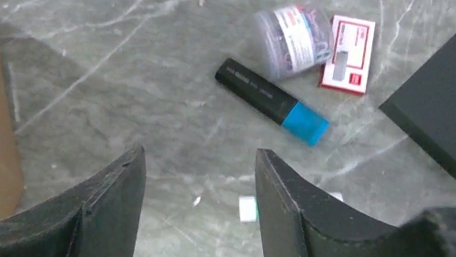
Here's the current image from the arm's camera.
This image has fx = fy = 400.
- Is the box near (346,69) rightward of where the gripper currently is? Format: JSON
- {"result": true}
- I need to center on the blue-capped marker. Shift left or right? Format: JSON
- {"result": "right"}
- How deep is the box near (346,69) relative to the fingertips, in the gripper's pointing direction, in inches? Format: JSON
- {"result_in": 6.5}
